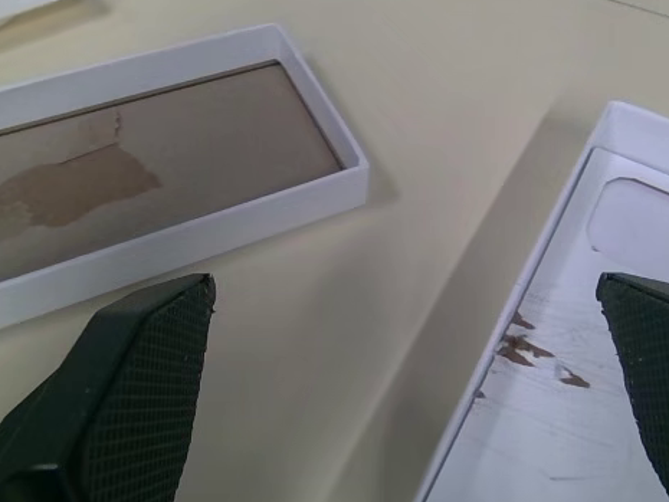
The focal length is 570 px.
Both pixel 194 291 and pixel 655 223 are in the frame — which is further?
pixel 655 223

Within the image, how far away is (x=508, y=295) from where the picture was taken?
176 millimetres

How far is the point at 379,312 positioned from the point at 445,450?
45mm

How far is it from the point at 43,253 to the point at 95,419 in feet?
0.475

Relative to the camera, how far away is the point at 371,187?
20.1cm

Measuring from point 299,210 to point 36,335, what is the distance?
0.088 metres

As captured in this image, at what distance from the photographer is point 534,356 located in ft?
0.541

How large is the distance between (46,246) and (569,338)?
0.555 ft

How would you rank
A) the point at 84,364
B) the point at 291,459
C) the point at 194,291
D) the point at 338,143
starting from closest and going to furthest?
the point at 84,364, the point at 194,291, the point at 291,459, the point at 338,143

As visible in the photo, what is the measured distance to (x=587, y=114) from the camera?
22.3cm

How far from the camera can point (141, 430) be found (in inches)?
2.73

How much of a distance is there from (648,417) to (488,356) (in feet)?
0.258

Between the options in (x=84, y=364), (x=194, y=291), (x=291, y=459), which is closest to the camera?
(x=84, y=364)

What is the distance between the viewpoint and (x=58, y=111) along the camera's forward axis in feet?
0.738

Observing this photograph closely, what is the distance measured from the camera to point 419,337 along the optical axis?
0.169 metres

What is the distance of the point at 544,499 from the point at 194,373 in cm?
10.3

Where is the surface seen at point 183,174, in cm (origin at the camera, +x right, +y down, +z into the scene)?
(-5.4, -2.7, 20.6)

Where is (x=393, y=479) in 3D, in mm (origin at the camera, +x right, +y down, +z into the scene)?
(15, 59, 146)

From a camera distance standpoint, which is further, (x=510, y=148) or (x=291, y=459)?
(x=510, y=148)

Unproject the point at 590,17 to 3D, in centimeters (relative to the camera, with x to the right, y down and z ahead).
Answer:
(12.0, -10.9, 26.0)

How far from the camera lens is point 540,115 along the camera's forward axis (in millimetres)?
223

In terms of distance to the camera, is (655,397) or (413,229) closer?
(655,397)

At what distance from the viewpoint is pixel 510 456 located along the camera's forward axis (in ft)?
0.489
